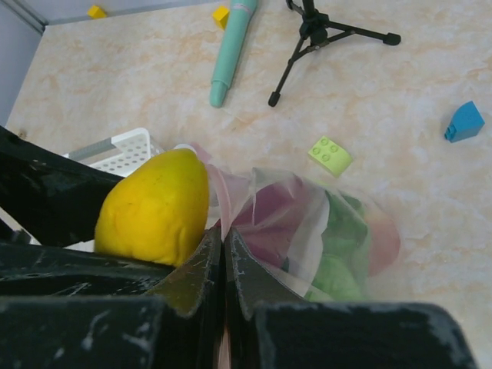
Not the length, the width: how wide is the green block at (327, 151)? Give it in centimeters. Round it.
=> About 3 centimeters.
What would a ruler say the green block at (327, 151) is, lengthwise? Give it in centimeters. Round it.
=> close to 5 centimeters
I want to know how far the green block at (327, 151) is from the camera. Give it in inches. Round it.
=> 17 inches.
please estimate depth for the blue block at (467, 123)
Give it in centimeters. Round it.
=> Approximately 38 centimeters.
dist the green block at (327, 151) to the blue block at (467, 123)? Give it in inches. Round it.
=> That's roughly 6 inches.
